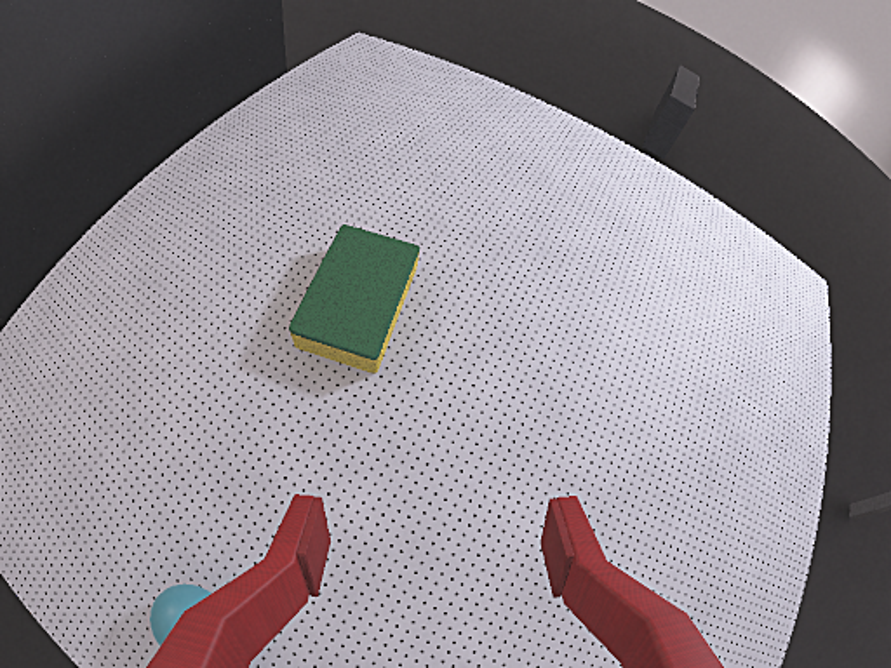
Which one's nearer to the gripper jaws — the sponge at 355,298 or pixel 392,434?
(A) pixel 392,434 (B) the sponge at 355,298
(A)
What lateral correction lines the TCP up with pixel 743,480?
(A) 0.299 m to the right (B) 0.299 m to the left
(A)
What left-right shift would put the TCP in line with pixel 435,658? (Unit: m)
0.003 m to the left.
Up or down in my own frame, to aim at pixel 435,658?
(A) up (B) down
(B)
